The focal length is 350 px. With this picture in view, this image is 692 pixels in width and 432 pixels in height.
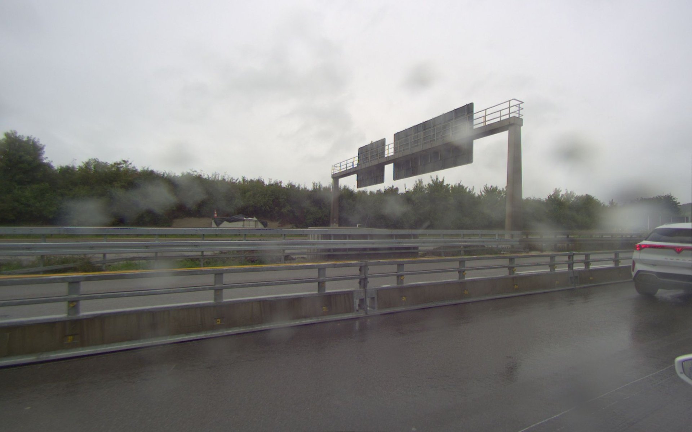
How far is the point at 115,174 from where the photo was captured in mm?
32965

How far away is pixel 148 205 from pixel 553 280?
1322 inches

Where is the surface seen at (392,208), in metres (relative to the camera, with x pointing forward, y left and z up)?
(46.05, -5.70, 1.27)

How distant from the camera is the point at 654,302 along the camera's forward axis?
661 cm

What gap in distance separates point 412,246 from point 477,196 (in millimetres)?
44464

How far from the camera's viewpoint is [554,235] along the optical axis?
8.32 m

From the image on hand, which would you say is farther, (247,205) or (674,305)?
(247,205)

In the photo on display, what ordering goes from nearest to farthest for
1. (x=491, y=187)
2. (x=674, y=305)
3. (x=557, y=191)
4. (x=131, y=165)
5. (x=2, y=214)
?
(x=674, y=305)
(x=2, y=214)
(x=131, y=165)
(x=491, y=187)
(x=557, y=191)

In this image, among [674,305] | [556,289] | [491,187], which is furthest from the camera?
[491,187]

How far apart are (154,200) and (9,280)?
2771 centimetres

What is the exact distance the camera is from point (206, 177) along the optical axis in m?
36.4

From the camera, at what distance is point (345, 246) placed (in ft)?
46.2

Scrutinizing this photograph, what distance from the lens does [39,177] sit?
30756 millimetres

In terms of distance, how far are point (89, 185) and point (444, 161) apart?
101 feet

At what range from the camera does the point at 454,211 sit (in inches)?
2086

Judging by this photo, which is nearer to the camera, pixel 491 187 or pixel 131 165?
pixel 131 165

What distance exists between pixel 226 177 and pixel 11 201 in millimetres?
17115

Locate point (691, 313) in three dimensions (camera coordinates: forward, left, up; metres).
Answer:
(6.19, -5.98, -1.59)

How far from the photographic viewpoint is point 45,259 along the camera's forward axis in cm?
982

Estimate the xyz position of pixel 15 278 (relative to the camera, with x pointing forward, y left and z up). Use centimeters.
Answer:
(771, 724, -126)

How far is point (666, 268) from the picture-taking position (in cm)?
650

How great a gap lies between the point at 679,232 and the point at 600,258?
4.53 feet
